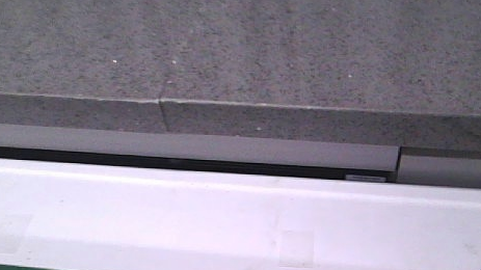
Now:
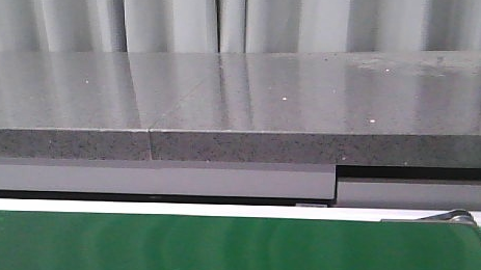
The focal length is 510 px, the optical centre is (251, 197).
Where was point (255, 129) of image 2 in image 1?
[298, 101]
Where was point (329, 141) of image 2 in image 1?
[397, 121]
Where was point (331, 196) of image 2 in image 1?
[392, 169]
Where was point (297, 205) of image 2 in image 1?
[348, 178]
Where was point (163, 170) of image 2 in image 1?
[182, 140]
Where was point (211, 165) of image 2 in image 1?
[241, 137]
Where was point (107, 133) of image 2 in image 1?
[107, 103]
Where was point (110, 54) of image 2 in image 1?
out of view
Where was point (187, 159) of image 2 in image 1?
[211, 133]
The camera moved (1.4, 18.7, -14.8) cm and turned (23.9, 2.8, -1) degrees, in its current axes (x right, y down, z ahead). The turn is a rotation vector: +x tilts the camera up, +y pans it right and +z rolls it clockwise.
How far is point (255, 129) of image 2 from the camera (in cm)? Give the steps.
In image 1: (298, 101)
Lens distortion: small
Without the rotation = (298, 101) rotated by (-23.9, -2.8, 1) degrees = (273, 318)
Parallax in y = 318 - 129 = 189 px
Pixels from centre = 318 - 197 = 121 px
Depth = (focal length * move down - pixels from centre * move ahead) / parallax = (510 * 18.7 - 121 * (-14.8)) / 189 = (9537 - (-1790.8)) / 189 = 11327.8 / 189 = 59.9 cm
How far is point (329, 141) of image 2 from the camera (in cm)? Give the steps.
In image 1: (397, 121)
Lens distortion: small
Without the rotation = (397, 121) rotated by (-23.9, -2.8, 1) degrees = (373, 340)
Parallax in y = 340 - 141 = 199 px
Pixels from centre = 340 - 197 = 143 px
Depth = (focal length * move down - pixels from centre * move ahead) / parallax = (510 * 18.7 - 143 * (-14.8)) / 199 = (9537 - (-2116.4)) / 199 = 11653.4 / 199 = 58.6 cm
